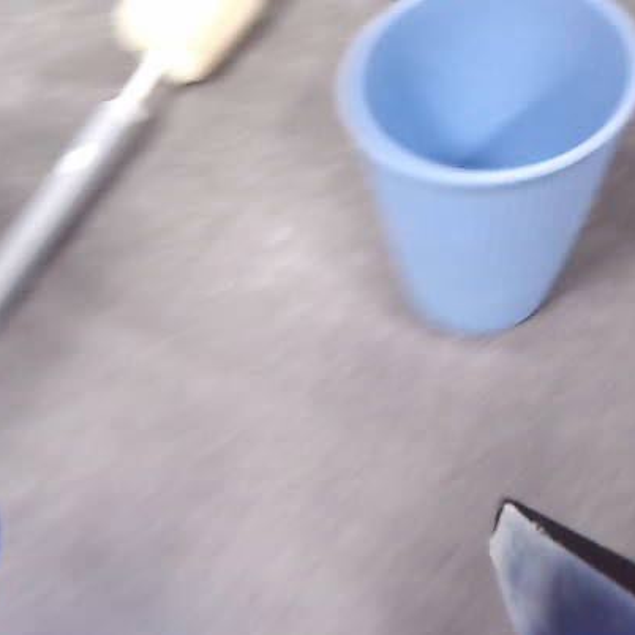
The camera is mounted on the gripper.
Left or right: which way must the jaws travel to line up with the brush seen at (56, 196)?
Left.

Left or right: which way must the jaws travel to line up with the cup seen at (488, 150)?
Right.

Up or down, going by the wrist camera, to point the end effector at the brush seen at (56, 196)?
Up.

Distance from the jaw tips to the cup seen at (488, 150) along the approach axis?
Approx. 16.0 centimeters.

If the hand keeps moving straight where it points, how far until the fingertips are level with the brush seen at (56, 196)?
Approx. 26.5 centimeters.

